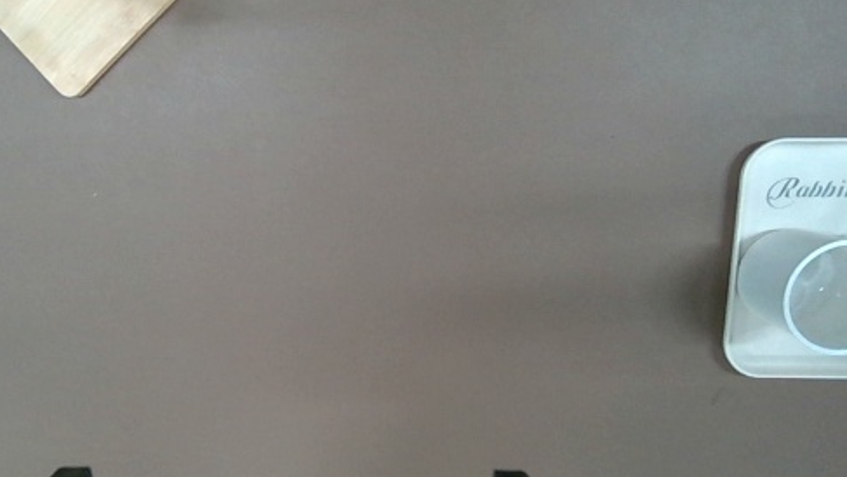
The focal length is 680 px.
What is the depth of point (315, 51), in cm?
60.7
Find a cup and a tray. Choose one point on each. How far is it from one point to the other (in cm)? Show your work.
Cup: at (818, 284), depth ≈ 61.3 cm
Tray: at (802, 183), depth ≈ 59.7 cm
Gap in the image plane ≈ 9.5 cm
Depth gap = 61.3 − 59.7 = 1.6 cm
Total distance = √(gap in the image plane² + depth gap²) = √(9.5² + 1.6²) = 9.6 cm
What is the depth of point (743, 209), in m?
0.605
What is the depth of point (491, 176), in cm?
61.7
